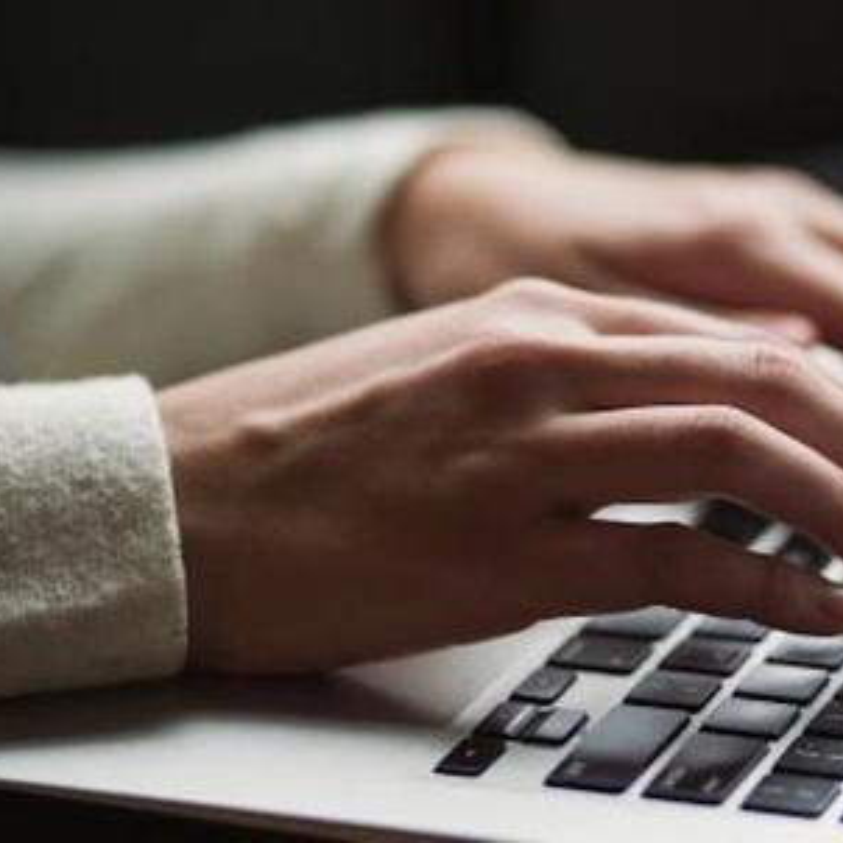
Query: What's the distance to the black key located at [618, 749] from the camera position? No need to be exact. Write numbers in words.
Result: seventy-one centimetres
